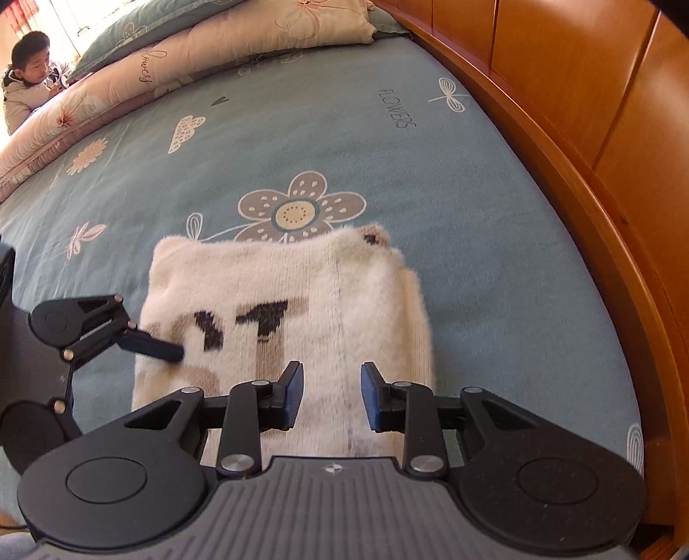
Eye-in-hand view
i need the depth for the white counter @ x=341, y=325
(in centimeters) I can't see the white counter here.
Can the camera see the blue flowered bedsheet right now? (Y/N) Y
